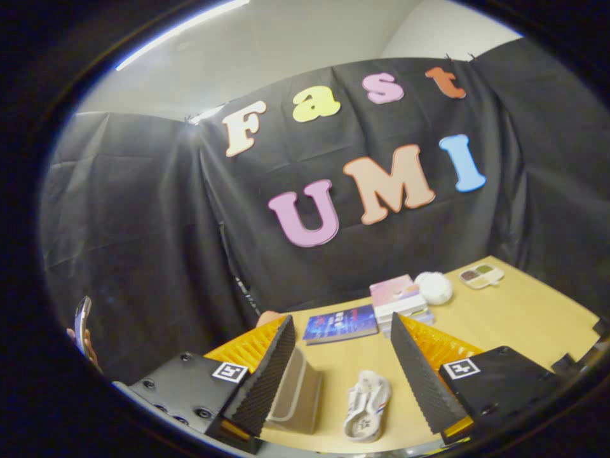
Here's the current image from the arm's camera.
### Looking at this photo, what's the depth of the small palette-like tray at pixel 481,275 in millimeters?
591

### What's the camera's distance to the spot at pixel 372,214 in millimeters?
888

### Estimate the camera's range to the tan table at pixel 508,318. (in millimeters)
324

